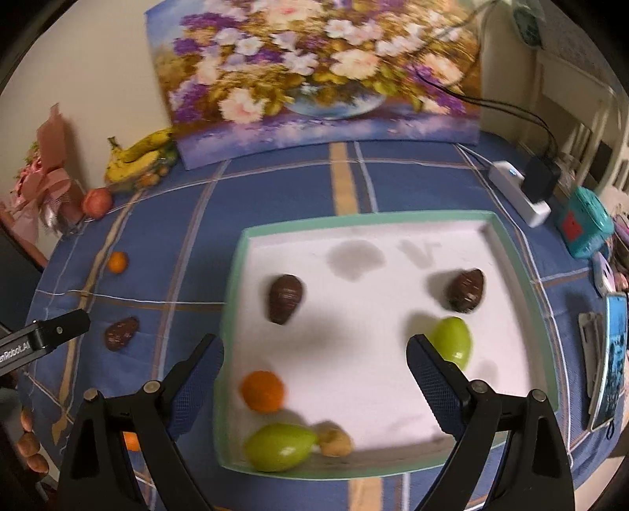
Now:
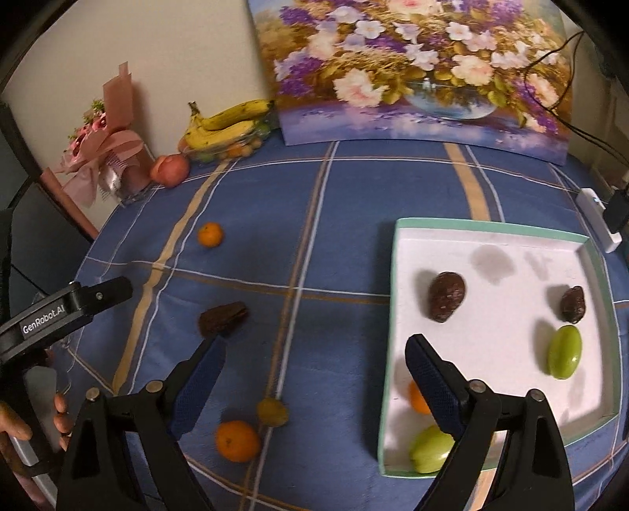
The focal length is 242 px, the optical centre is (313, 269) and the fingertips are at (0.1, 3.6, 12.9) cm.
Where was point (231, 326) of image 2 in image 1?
[126, 338]
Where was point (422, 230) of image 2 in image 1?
[273, 236]
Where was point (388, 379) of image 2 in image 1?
[220, 379]
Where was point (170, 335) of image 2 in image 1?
[89, 350]
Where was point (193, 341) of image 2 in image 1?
[102, 354]
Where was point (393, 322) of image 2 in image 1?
[227, 328]
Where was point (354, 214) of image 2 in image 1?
[223, 230]
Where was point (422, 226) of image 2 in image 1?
[273, 232]
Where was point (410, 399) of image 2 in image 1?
[244, 398]
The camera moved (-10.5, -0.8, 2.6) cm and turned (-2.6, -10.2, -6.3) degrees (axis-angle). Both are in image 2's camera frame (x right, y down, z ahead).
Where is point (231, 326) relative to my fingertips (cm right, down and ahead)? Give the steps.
In image 1: (126, 338)
Lens distortion: too large to triangulate
Estimated depth: about 23.0 cm
Right of the camera: about -8.3 cm
Down from the camera: about 5.7 cm
Offset = (right, down, depth) - fingertips = (-8.3, 5.7, 23.0) - (0.1, 3.6, 12.9) = (-8.4, 2.1, 10.1) cm
Is that point where the fingertips would close? no
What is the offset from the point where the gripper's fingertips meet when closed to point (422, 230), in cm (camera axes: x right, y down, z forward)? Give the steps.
In image 1: (273, 236)
Lens distortion: too large to triangulate
Estimated depth: about 23.1 cm
Right of the camera: about 11.4 cm
Down from the camera: about -4.1 cm
Offset = (right, down, depth) - fingertips = (11.4, -4.1, 23.1) - (0.1, 3.6, 12.9) = (11.3, -7.7, 10.2) cm
Is that point where the fingertips would close? no
